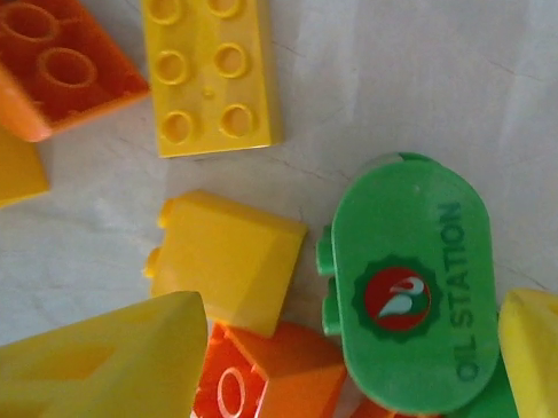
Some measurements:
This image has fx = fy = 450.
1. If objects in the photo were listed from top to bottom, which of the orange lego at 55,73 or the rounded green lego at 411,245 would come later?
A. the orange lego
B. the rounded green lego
B
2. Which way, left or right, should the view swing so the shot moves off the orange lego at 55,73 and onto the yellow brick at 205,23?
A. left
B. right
B
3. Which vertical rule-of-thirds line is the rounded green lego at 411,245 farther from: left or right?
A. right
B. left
B
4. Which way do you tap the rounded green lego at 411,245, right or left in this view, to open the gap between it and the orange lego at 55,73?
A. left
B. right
B
